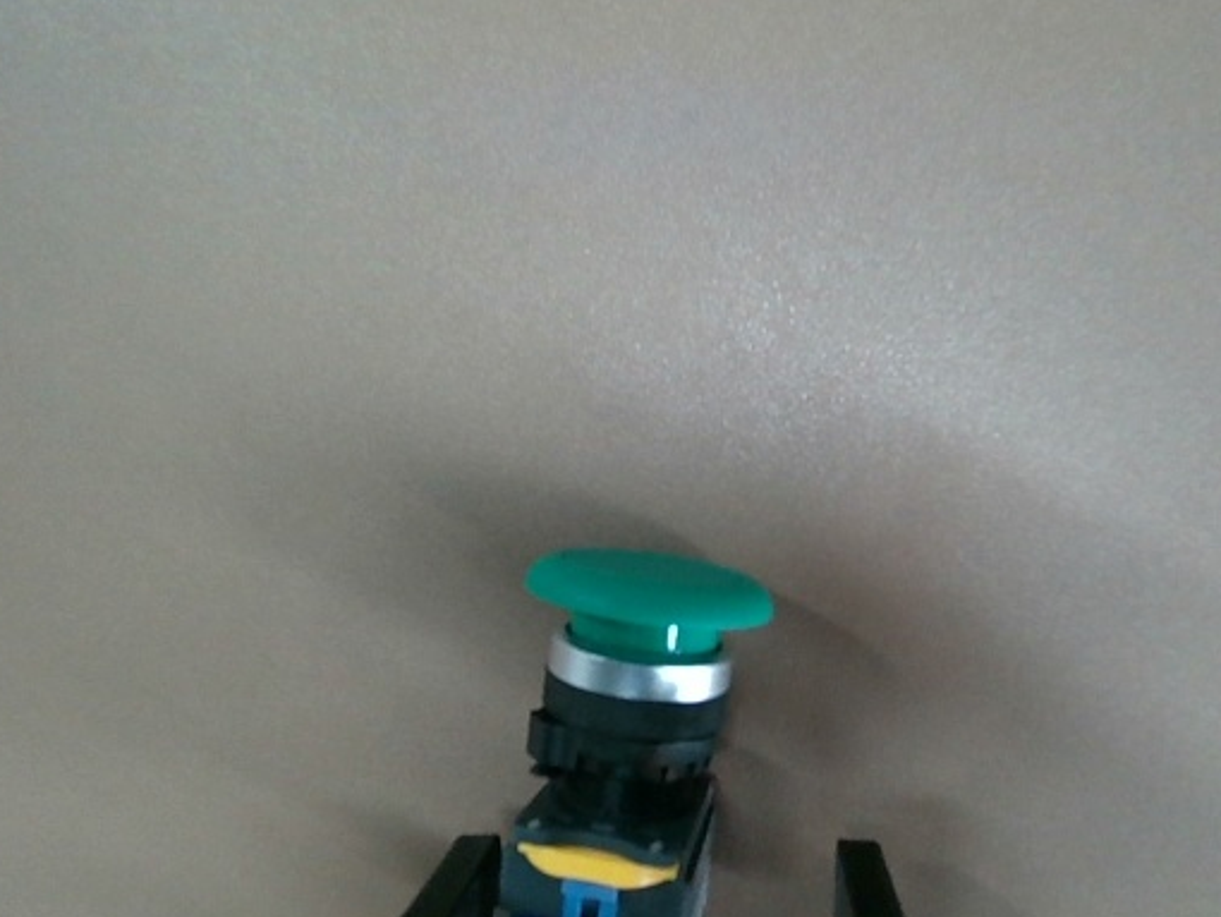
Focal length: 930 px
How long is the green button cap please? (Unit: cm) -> 3.5 centimetres
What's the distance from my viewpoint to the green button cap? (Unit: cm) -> 13.8 centimetres
